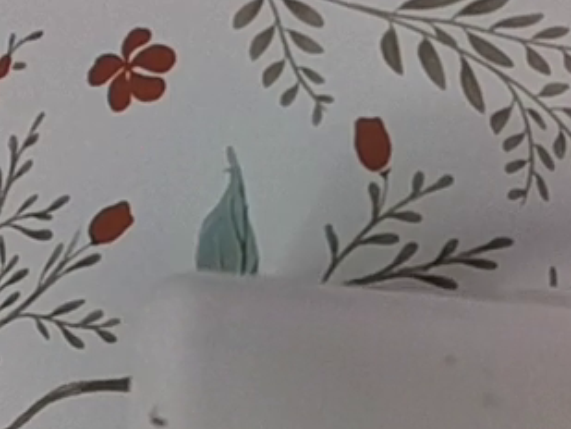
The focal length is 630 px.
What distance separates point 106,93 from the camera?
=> 118 mm.
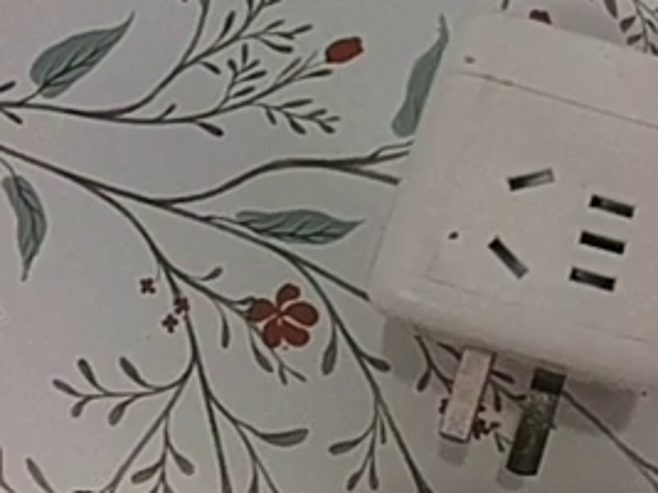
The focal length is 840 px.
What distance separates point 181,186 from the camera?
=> 204 mm.
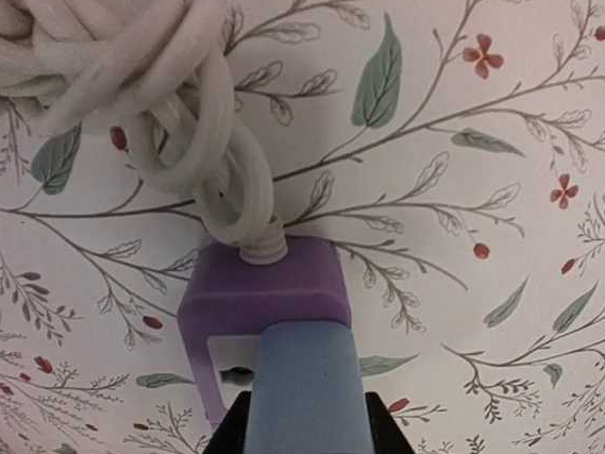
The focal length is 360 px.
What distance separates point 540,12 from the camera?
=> 89 mm.
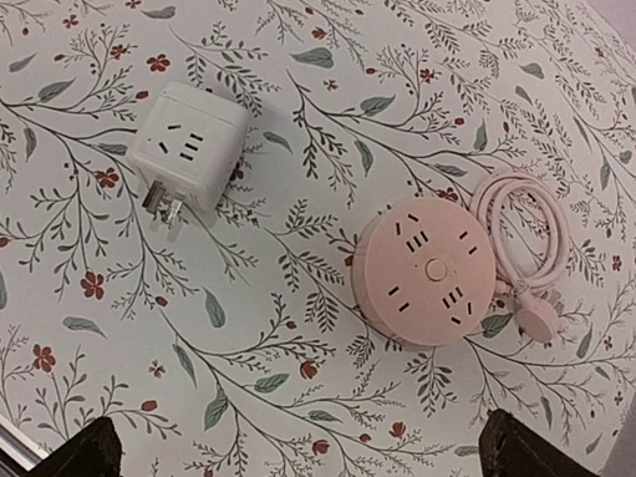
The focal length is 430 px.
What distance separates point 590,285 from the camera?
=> 341 mm.
